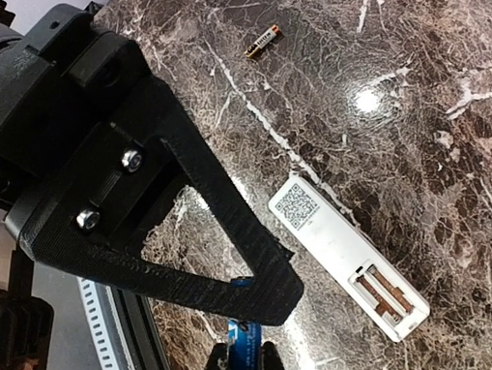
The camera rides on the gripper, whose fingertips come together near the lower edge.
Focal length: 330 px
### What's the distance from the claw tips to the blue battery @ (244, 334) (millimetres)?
11

